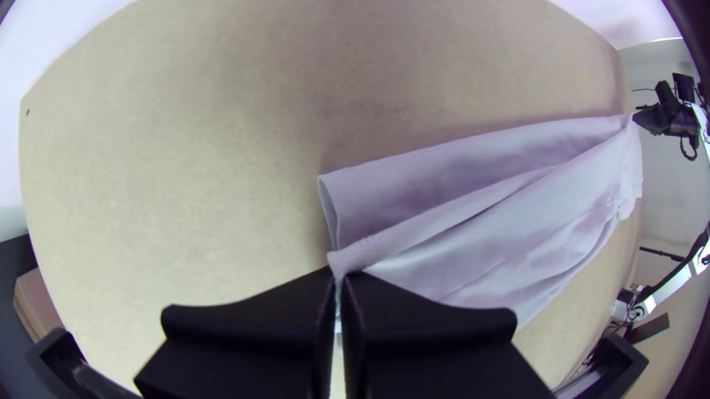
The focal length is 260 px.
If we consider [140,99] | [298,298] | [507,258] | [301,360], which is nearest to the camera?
[301,360]

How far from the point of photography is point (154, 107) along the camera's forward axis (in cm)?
10.9

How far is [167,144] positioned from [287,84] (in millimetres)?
74

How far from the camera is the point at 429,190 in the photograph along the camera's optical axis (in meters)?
0.125

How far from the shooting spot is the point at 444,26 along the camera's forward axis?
0.454 ft

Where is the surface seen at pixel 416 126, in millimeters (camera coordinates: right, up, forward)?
(46, 45, 142)

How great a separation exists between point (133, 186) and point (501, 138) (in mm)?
231

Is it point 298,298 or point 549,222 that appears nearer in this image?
point 298,298

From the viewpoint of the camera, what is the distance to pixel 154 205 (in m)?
0.116

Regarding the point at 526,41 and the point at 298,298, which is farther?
the point at 526,41

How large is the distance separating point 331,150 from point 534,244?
16.4 centimetres

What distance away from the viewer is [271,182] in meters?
0.129

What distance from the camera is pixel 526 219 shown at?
0.143 meters

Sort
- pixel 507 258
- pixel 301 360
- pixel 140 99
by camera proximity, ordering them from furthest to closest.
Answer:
pixel 507 258, pixel 140 99, pixel 301 360

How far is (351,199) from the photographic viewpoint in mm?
124

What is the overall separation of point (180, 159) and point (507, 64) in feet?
0.802

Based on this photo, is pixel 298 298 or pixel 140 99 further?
pixel 140 99

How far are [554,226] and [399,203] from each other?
15.2 cm

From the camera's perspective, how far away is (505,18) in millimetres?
150

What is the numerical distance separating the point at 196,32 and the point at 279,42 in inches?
2.08

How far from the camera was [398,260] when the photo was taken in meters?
0.120

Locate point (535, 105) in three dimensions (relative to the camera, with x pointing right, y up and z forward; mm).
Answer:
(173, 86, 164)

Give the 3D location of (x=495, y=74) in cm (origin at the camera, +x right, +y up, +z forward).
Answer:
(12.1, 9.9, 15.1)
